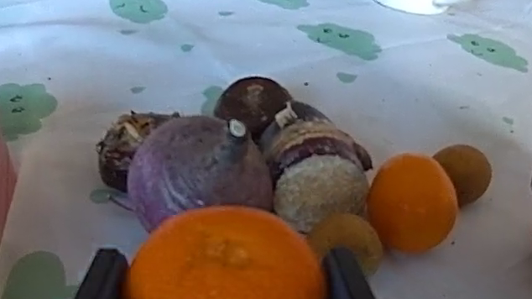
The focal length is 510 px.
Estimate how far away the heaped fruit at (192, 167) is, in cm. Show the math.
Physical size ~ 4.8 cm
Endpoints: (126, 178), (263, 156)
Size in pixels = sqrt((263 - 126)**2 + (178 - 156)**2) = 139 px
Distance = focal length * physical size / size in pixels = 510 * 4.8 / 139 = 17.6 cm
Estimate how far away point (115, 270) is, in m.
0.105
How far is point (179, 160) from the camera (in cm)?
16.6
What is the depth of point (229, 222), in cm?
10.8
